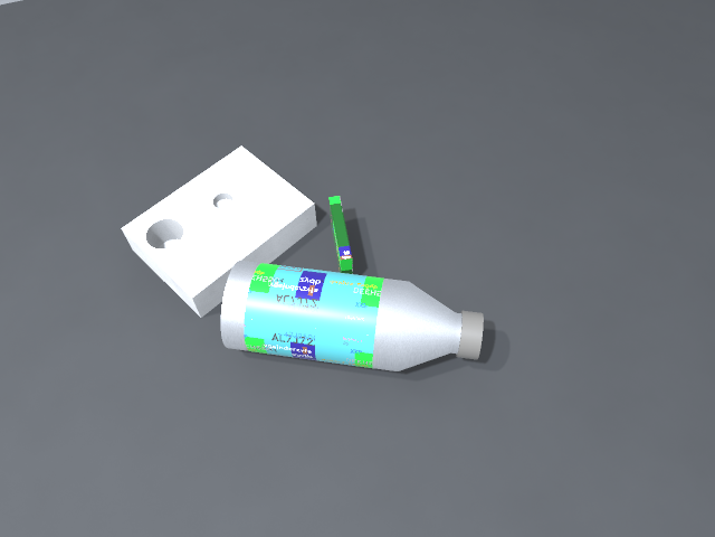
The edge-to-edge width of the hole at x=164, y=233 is 1.0in.
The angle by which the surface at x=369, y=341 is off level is 53°.
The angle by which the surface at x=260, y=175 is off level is 0°.
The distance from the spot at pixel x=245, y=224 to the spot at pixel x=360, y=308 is 4.9in.
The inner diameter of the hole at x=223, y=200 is 0.6in.
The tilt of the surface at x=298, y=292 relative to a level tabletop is 3°.
